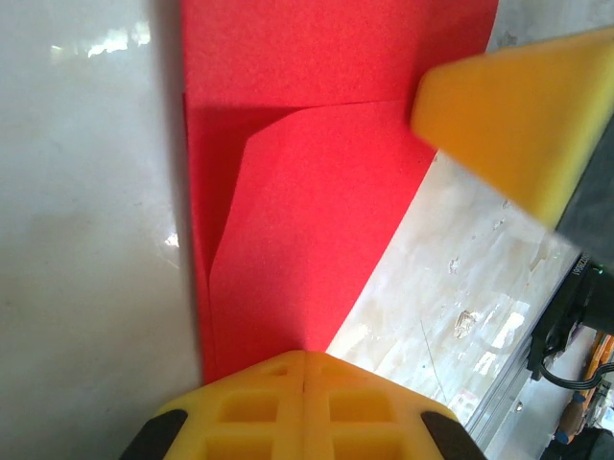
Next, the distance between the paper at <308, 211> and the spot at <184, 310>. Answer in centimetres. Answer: 3.1
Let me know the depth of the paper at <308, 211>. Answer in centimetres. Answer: 8.0
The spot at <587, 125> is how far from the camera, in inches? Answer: 2.3
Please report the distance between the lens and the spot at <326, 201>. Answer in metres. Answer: 0.083
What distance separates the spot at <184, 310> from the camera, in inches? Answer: 2.6
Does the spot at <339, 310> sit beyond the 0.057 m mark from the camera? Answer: yes
